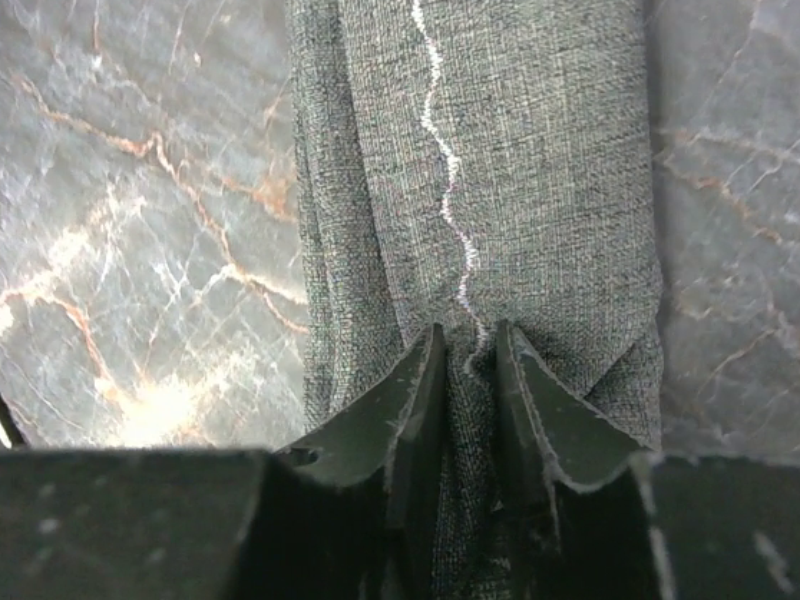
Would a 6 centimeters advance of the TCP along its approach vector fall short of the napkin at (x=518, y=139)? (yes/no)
no

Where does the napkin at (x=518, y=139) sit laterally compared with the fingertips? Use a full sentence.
Seen from the wrist camera, the napkin at (x=518, y=139) is offset from the fingertips by 1.1 centimeters to the right.

